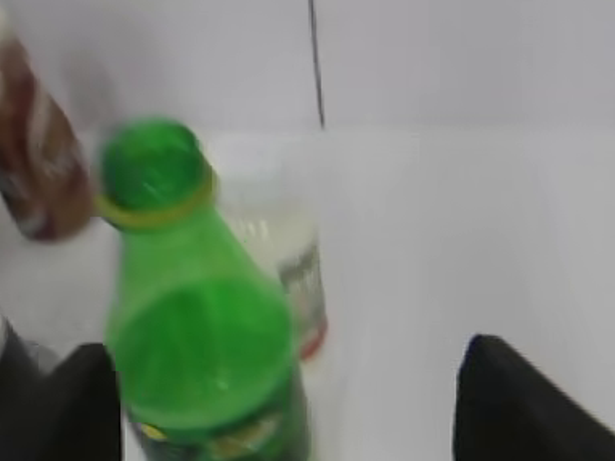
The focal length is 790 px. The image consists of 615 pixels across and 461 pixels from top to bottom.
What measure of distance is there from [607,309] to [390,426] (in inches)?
4.54

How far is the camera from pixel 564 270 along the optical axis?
38.0 centimetres

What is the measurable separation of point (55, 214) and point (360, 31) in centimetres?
20.4

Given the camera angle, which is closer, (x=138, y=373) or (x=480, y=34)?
(x=138, y=373)

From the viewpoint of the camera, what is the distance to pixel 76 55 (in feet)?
1.631

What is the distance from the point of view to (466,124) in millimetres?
475

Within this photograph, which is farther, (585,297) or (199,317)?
(585,297)

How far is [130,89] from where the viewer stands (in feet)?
1.678

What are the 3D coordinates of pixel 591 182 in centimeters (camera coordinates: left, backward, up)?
(-15.0, -41.9, 2.5)

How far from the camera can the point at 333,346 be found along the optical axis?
366 millimetres

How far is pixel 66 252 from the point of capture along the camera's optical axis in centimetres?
43.0

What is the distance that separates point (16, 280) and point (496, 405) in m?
0.367

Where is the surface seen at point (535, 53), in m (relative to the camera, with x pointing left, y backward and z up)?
(-0.133, -0.464, 0.103)

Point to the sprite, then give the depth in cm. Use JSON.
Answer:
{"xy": [211, 420], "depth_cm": 18.1}

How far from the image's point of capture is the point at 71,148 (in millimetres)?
443

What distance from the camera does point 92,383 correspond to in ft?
0.342

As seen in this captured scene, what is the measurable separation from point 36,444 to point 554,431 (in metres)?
0.058
